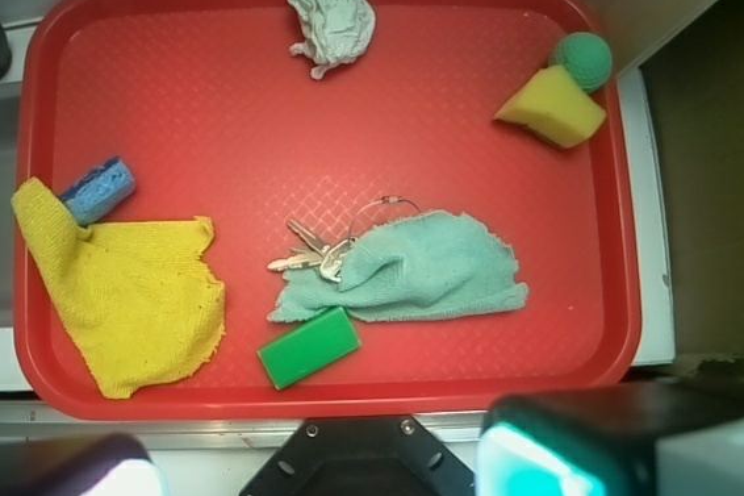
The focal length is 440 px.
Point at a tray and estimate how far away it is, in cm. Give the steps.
Pixel: (176, 79)
Edge pixels: (126, 201), (630, 201)
Span in the image = 630 - 126 = 504 px
Actual span ≈ 34.2 cm
Depth = focal length * actual span / span in the image = 440 * 34.2 / 504 = 29.9 cm
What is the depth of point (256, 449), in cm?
28.8
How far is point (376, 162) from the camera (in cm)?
29.4
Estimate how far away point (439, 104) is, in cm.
29.8
